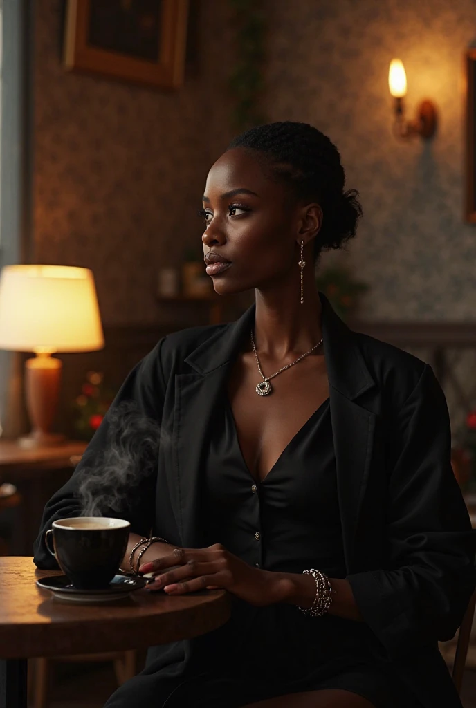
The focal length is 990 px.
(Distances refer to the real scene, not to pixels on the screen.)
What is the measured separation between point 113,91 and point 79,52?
1.09 feet

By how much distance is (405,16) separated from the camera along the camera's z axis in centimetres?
514

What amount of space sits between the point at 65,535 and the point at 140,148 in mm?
4118

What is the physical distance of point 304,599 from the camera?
1.58 m

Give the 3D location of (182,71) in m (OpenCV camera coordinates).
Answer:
(-0.30, -1.54, 5.39)

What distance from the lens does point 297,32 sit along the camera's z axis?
5543mm

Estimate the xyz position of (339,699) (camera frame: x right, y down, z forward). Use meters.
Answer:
(0.16, 0.55, 1.57)

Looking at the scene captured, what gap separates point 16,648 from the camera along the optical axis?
1.23 m

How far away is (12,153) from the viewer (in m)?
4.56

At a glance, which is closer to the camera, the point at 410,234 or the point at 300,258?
the point at 300,258

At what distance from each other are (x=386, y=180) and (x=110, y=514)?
3810 millimetres

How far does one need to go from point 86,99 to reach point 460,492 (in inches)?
145

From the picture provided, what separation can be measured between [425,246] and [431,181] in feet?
1.10

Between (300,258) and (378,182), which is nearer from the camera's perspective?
(300,258)

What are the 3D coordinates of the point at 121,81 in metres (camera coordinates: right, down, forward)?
(-0.60, -1.40, 5.08)

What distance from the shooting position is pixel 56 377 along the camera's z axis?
4207 millimetres

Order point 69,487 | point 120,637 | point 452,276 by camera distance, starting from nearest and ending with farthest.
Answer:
point 120,637 < point 69,487 < point 452,276

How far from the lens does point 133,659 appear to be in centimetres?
320

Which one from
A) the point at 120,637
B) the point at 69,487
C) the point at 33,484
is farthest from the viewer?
the point at 33,484

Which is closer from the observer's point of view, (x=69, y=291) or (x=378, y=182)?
(x=69, y=291)

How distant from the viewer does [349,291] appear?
5312 millimetres

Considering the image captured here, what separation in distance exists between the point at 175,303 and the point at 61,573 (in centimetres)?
402

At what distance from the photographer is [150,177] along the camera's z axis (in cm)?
532
